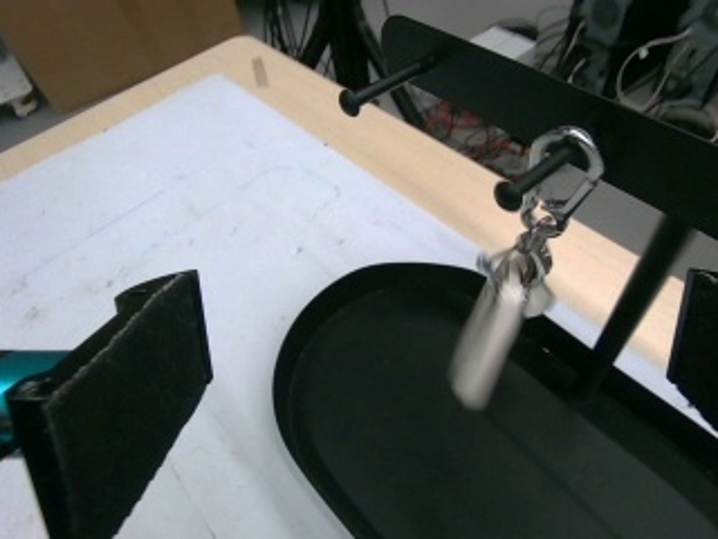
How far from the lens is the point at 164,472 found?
28.2 centimetres

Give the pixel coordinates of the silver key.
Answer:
(499,326)

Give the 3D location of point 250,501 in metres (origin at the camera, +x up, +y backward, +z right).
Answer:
(-0.125, -0.266, -0.058)

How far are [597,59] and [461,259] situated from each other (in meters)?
1.271

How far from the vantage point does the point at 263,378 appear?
0.309 metres

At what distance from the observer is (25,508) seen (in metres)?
0.281

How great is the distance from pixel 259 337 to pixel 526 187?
0.238 m

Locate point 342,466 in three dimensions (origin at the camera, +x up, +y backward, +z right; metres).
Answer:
(-0.109, -0.270, -0.009)

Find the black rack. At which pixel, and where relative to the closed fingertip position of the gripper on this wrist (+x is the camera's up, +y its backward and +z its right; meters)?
(696, 169), offset (0.033, -0.012, 0.075)

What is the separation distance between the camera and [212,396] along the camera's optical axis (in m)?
0.307

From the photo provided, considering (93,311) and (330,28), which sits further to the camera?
(330,28)

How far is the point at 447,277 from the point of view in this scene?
311 millimetres

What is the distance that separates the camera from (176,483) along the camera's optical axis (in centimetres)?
27.7

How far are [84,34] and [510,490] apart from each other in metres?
1.826

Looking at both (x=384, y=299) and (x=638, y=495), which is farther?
(x=384, y=299)

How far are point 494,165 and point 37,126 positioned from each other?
4.829 ft

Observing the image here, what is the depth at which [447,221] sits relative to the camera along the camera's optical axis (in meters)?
0.391

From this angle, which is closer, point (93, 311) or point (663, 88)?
point (93, 311)

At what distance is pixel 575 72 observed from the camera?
1397 mm
